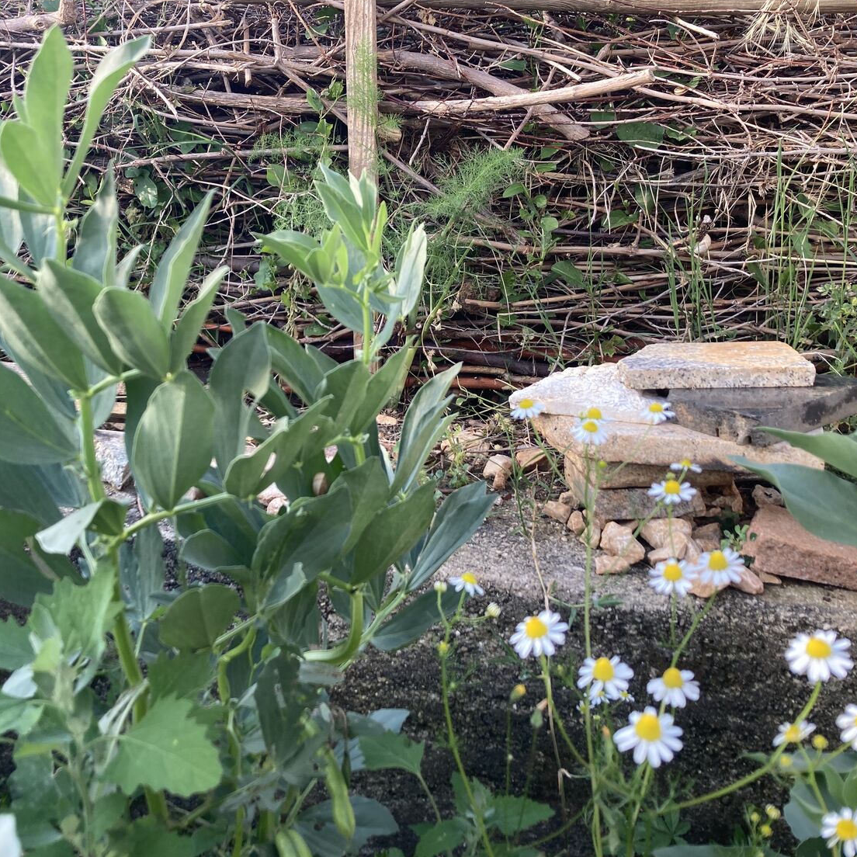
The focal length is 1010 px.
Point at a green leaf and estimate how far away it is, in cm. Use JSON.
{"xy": [837, 508], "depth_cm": 47.7}
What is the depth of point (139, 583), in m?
0.465
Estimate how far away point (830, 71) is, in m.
1.072
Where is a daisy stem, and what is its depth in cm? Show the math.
Location: (751, 775)
Opposite edges: (657, 814), (821, 690)
Apparent size = sqrt((821 - 657)^2 + (814 - 690)^2) = 206 px
Real size: about 9.5 cm
Depth = focal length * real size / apparent size = 1010 * 9.5 / 206 = 46.6 cm
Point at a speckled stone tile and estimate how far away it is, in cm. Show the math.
Location: (716, 366)
Opposite edges: (619, 368), (811, 366)
Apparent size = sqrt((811 - 619)^2 + (368 - 366)^2) = 192 px
Real size: about 16.6 cm
Depth = focal length * real size / apparent size = 1010 * 16.6 / 192 = 87.3 cm
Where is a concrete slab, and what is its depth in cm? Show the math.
Location: (664, 445)
Opposite edges: (538, 433), (821, 463)
Apparent size = sqrt((821 - 538)^2 + (463 - 433)^2) = 285 px
Real size: about 23.6 cm
Depth = focal length * real size / apparent size = 1010 * 23.6 / 285 = 83.6 cm
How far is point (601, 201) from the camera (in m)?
1.129
